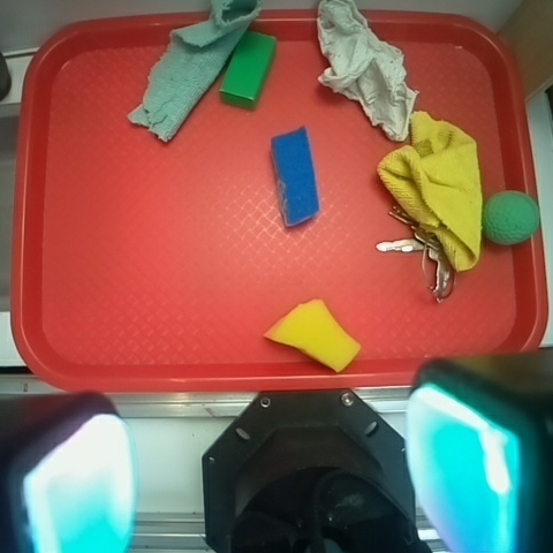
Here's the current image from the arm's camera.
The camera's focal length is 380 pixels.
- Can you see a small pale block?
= no
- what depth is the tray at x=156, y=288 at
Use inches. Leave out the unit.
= 11.2
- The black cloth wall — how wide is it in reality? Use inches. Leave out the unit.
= not in view
